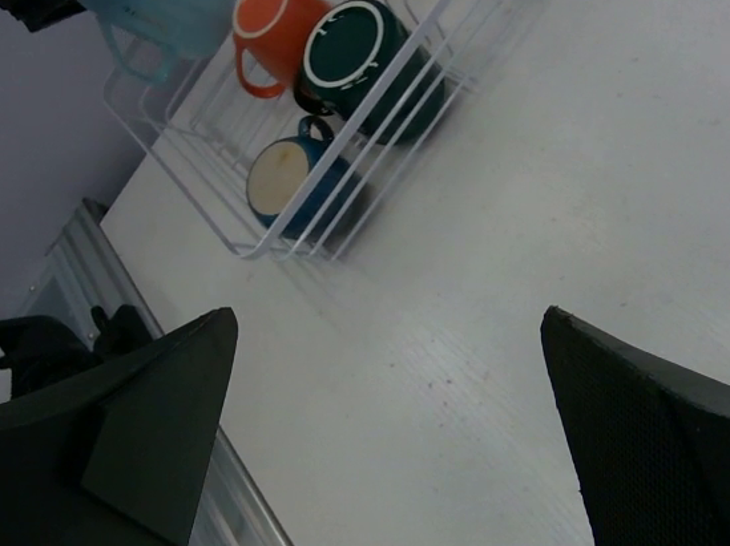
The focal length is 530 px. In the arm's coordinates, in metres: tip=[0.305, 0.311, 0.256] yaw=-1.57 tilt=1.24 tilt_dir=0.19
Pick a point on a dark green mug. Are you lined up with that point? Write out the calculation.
Dark green mug: at (361, 56)
Spot straight below the gripper: (562, 368)
Gap right in the picture ≈ -0.095 m
Gap up in the picture ≈ 0.210 m
Picture right, in the arm's axes = (cos(yaw), sin(yaw)) = (cos(-1.57), sin(-1.57)) = (0.001, -1.000)
Picture up, in the arm's axes = (-sin(yaw), cos(yaw)) = (1.000, 0.001)
Move = gap right × picture right + gap up × picture up = -0.095 × (0.001, -1.000) + 0.210 × (1.000, 0.001) = (0.210, 0.095) m
Target = tip + move = (0.305, 0.311) + (0.210, 0.095) = (0.515, 0.406) m
Distance to move = √(0.210² + 0.095²) = 0.230 m
Lined up (within 0.02 m)? 0.230 ≥ 0.02, so no
